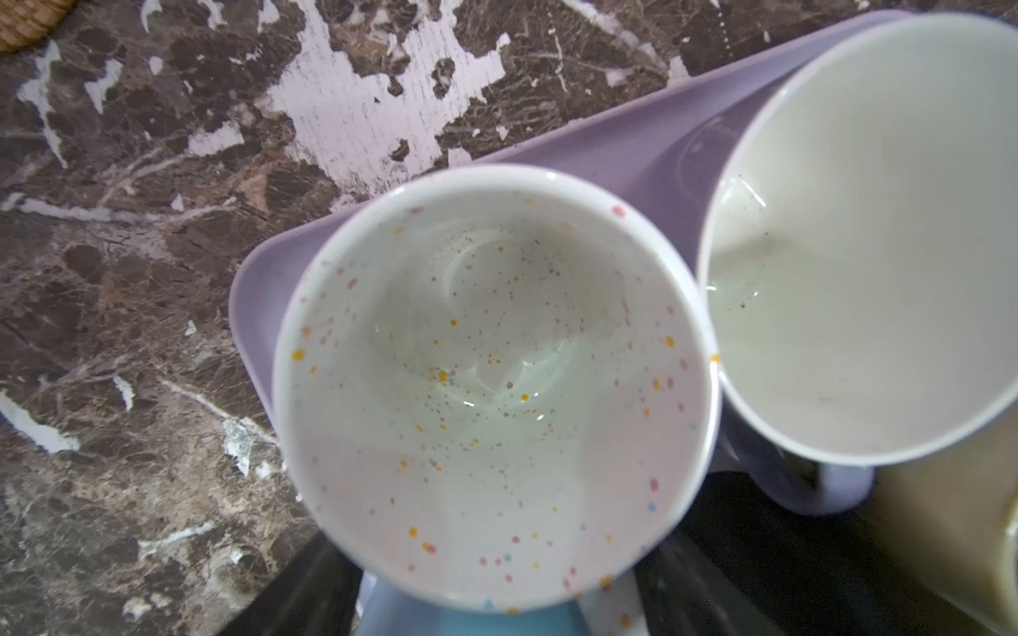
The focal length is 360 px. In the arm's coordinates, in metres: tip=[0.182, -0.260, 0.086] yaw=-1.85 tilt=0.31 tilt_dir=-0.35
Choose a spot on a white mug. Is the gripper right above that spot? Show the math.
White mug: at (496, 386)
Going straight down, the gripper lands at: (488, 403)
Gap right in the picture ≈ 0.003 m
Gap up in the picture ≈ 0.015 m
Picture right, in the arm's axes = (cos(yaw), sin(yaw)) = (cos(-1.85), sin(-1.85)) = (-0.276, -0.961)
Picture up, in the arm's axes = (-sin(yaw), cos(yaw)) = (0.961, -0.276)
Move = gap right × picture right + gap up × picture up = 0.003 × (-0.276, -0.961) + 0.015 × (0.961, -0.276) = (0.014, -0.007) m
New position = tip + move = (0.182, -0.260) + (0.014, -0.007) = (0.196, -0.267) m
Distance to move = √(0.014² + (-0.007)²) = 0.016 m
Lined up (within 0.02 m)? 0.016 < 0.02, so yes
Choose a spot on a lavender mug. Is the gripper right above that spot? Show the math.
Lavender mug: at (859, 248)
Going straight down, the gripper lands at: (488, 403)
Gap right in the picture ≈ 0.121 m
Gap up in the picture ≈ 0.068 m
Picture right, in the arm's axes = (cos(yaw), sin(yaw)) = (cos(-1.85), sin(-1.85)) = (-0.276, -0.961)
Picture up, in the arm's axes = (-sin(yaw), cos(yaw)) = (0.961, -0.276)
Move = gap right × picture right + gap up × picture up = 0.121 × (-0.276, -0.961) + 0.068 × (0.961, -0.276) = (0.032, -0.135) m
New position = tip + move = (0.182, -0.260) + (0.032, -0.135) = (0.214, -0.395) m
Distance to move = √(0.032² + (-0.135)²) = 0.139 m
Lined up (within 0.02 m)? 0.139 ≥ 0.02, so no
